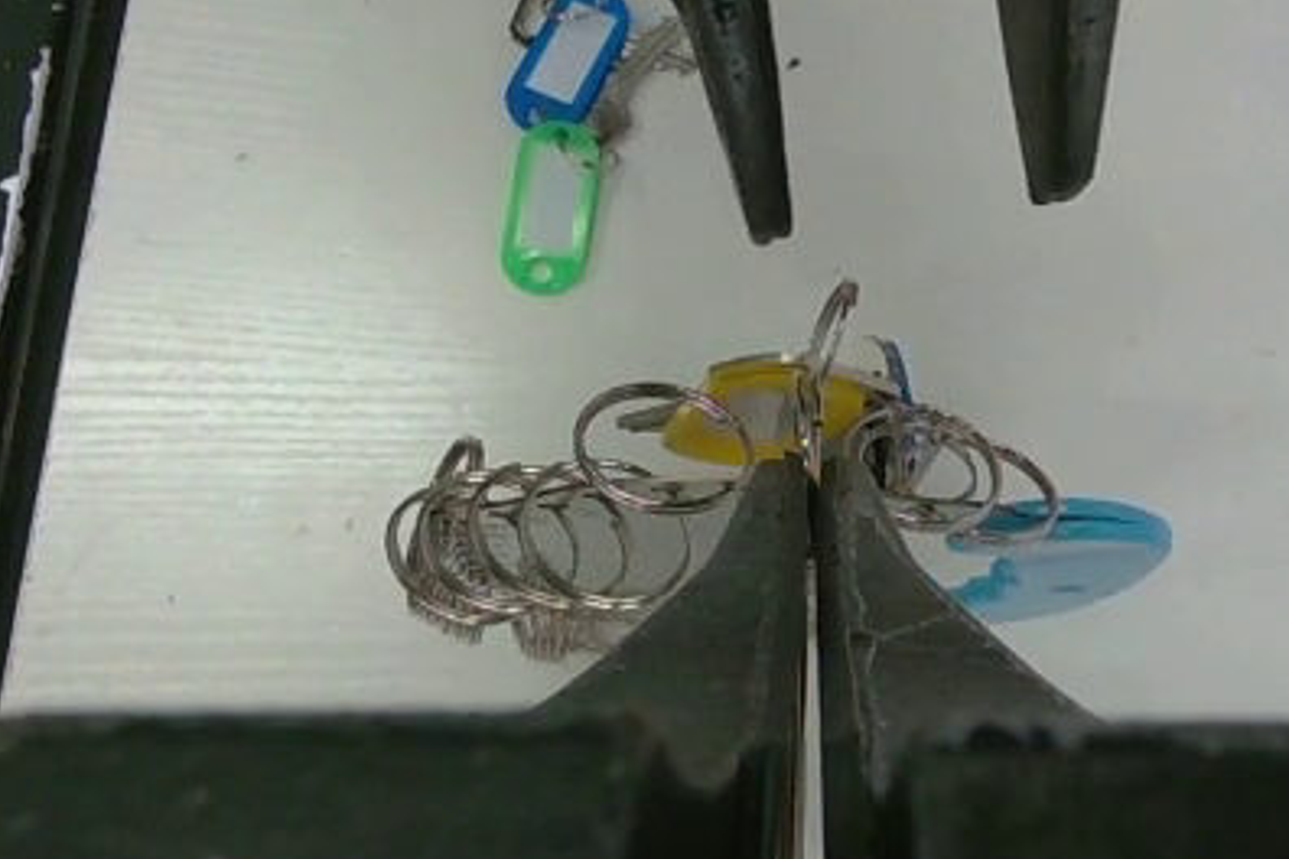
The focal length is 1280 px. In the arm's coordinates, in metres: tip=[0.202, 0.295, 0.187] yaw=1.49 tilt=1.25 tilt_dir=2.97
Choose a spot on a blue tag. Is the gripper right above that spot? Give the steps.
Blue tag: at (561, 76)
Where the gripper would land: (629, 647)
Offset right in the image ≈ -0.026 m
Offset up in the image ≈ 0.150 m
Image right, in the arm's axes = (cos(yaw), sin(yaw)) = (cos(1.49), sin(1.49)) = (0.081, 0.997)
Image up, in the arm's axes = (-sin(yaw), cos(yaw)) = (-0.997, 0.081)
Move = offset right × image right + offset up × image up = -0.026 × (0.081, 0.997) + 0.150 × (-0.997, 0.081) = (-0.152, -0.014) m
New position = tip + move = (0.202, 0.295) + (-0.152, -0.014) = (0.050, 0.281) m
Length of the move = √((-0.152)² + (-0.014)²) = 0.153 m
Lined up (within 0.02 m)? 0.153 ≥ 0.02, so no
